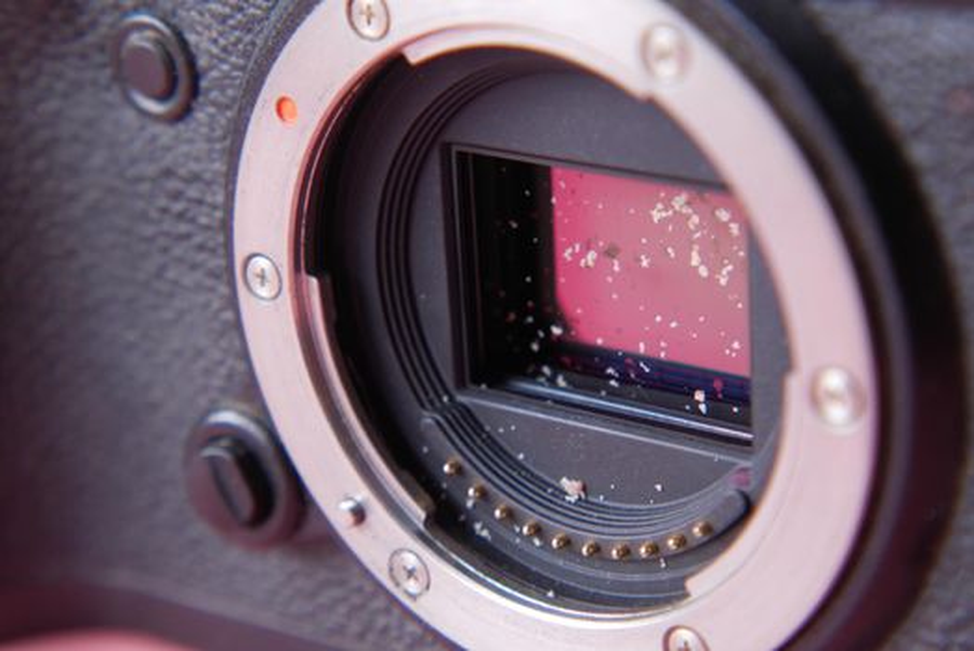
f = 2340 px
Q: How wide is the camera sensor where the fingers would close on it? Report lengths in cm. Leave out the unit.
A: 2.5
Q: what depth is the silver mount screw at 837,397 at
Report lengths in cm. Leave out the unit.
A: 15.1
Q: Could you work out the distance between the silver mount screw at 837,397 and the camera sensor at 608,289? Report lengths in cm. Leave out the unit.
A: 2.6
